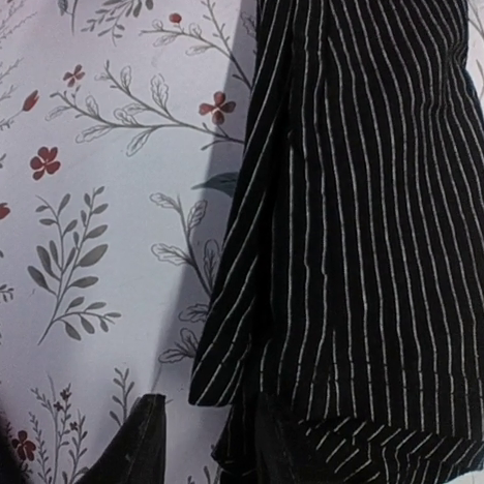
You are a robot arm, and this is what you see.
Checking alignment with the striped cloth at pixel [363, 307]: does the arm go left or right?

right

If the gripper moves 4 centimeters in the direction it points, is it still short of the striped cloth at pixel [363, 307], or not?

no

